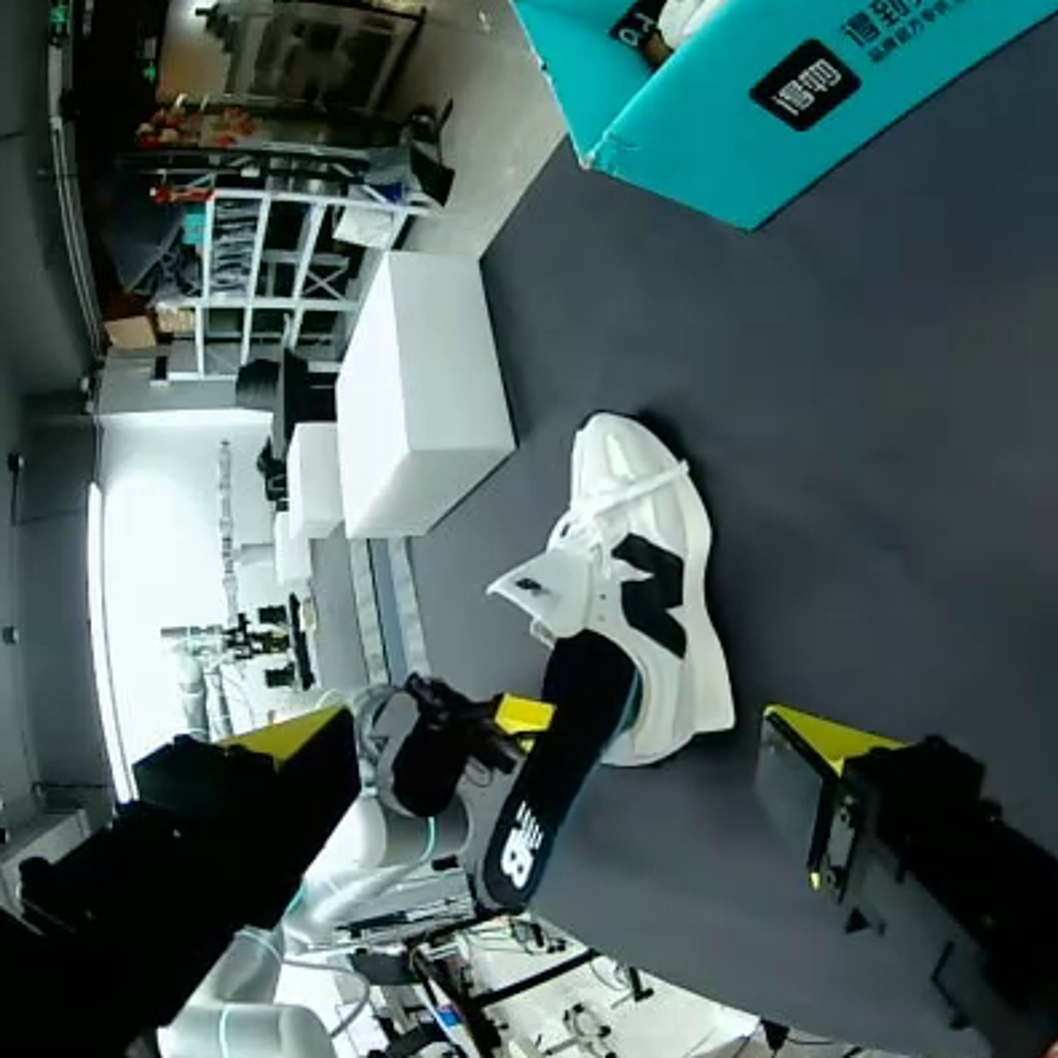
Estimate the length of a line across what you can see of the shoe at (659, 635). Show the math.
True size ~ 21.3 cm
Opposite edges: (570, 502), (723, 729)
Apparent size = sqrt((723 - 570)**2 + (729 - 502)**2) = 274 px
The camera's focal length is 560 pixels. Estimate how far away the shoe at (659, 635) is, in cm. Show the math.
Distance = focal length * true size / apparent size = 560 * 21.3 / 274 = 43.5 cm
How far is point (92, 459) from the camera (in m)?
3.823
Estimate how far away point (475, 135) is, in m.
2.596
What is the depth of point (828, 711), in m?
0.337
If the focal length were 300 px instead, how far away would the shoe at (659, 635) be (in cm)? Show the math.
Distance = focal length * true size / apparent size = 300 * 21.3 / 274 = 23.3 cm
